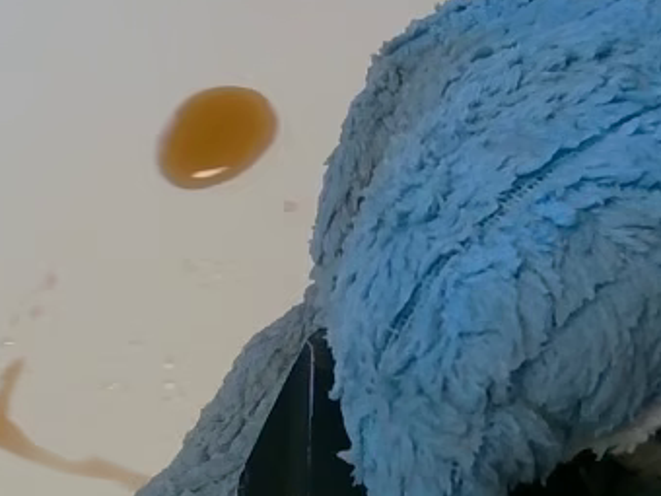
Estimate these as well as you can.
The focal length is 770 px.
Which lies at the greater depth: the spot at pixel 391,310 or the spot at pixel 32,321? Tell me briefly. The spot at pixel 32,321, by depth.
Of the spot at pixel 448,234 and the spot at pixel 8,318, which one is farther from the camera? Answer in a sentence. The spot at pixel 8,318 is the farther one.
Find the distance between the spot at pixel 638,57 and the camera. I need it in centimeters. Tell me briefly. Estimated at 8.3 centimetres.
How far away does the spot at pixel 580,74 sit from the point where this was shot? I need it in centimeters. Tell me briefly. 8.3 centimetres or so.
